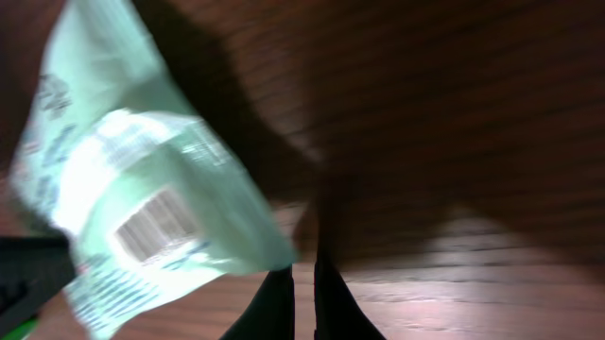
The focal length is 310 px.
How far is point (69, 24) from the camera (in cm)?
8.5
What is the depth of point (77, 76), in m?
0.09
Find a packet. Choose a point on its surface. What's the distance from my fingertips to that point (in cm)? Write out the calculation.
Where the fingertips would meet: pixel (298, 281), depth ≈ 9.5 cm
Packet: pixel (127, 174), depth ≈ 8.3 cm
Forward = object depth - fingertip depth = 8.3 - 9.5 = -1.2 cm
Right of the fingertips ≈ -4.7 cm
Down from the fingertips ≈ -3.3 cm
Distance = sqrt(forward^2 + right^2 + down^2) = sqrt((-1.2)^2 + (-4.7)^2 + (-3.3)^2) = 5.9 cm
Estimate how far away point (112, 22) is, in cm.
8.4
